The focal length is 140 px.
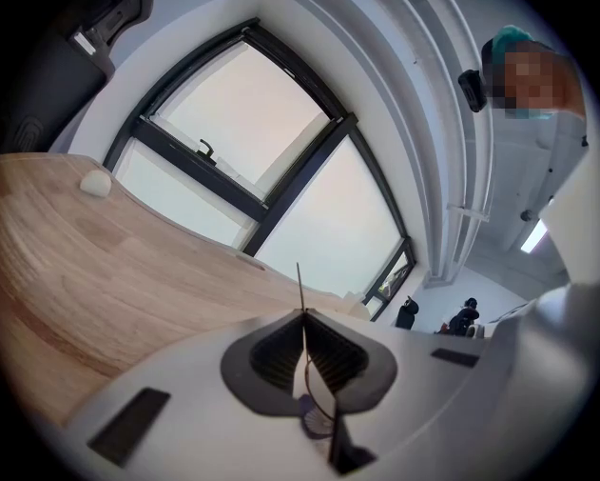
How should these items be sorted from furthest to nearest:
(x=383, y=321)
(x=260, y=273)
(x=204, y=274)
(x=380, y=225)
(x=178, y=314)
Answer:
(x=383, y=321), (x=380, y=225), (x=260, y=273), (x=204, y=274), (x=178, y=314)

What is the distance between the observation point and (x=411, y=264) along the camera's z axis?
6.750 ft

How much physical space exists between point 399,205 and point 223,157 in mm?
1508

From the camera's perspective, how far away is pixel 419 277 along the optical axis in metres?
1.93

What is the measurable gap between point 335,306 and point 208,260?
0.56 meters

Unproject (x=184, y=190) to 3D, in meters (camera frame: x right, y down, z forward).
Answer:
(-0.561, -0.242, 0.569)

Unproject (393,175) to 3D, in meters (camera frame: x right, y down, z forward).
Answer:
(0.752, -0.525, 0.982)

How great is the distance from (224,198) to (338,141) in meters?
0.72

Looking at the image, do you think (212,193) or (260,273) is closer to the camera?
(260,273)

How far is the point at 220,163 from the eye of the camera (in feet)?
2.02

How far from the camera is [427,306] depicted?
2164 mm

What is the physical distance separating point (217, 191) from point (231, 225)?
0.640 ft

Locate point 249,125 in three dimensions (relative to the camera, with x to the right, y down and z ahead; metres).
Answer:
(-0.260, -0.596, 0.602)

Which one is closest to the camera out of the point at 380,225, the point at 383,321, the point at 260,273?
the point at 260,273

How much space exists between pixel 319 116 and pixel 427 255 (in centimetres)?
211.6

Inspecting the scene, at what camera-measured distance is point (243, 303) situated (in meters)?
0.27

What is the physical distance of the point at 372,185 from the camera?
1119mm

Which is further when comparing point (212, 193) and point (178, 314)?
point (212, 193)

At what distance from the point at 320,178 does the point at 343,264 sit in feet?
2.63

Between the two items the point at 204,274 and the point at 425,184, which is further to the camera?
the point at 425,184

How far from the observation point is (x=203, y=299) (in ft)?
0.66

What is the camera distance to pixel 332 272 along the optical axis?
1.28m

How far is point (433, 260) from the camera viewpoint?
1817 mm
